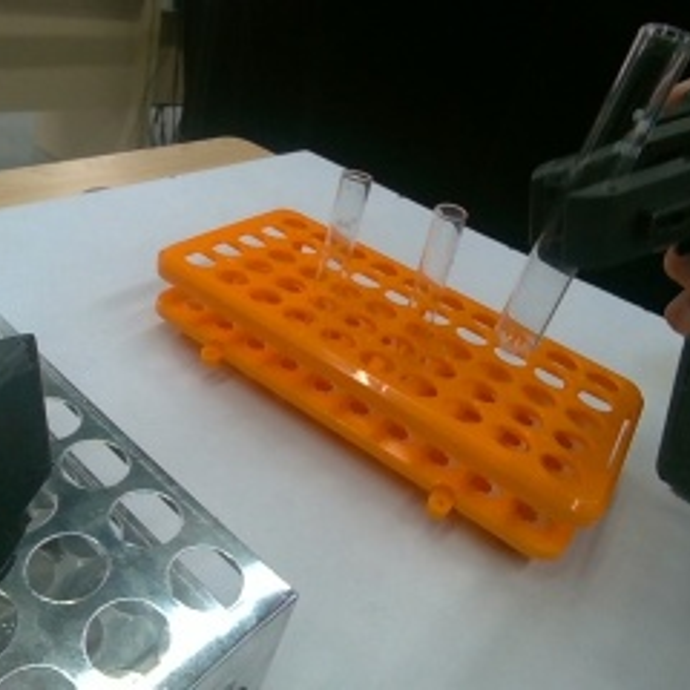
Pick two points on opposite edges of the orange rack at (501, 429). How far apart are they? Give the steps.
Physical size ≈ 24.1 cm
Edges: (159, 256), (614, 490)
Size in pixels = √((614 − 159)² + (490 − 256)²) = 512 px
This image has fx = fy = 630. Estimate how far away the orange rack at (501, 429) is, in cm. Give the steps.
Distance = focal length × physical size / size in pixels = 630 × 24.1 / 512 = 29.7 cm
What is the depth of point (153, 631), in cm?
14.1
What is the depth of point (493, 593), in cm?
25.9
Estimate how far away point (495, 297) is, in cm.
48.3
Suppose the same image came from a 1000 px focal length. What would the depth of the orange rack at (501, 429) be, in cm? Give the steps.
Distance = focal length × physical size / size in pixels = 1000 × 24.1 / 512 = 47.1 cm
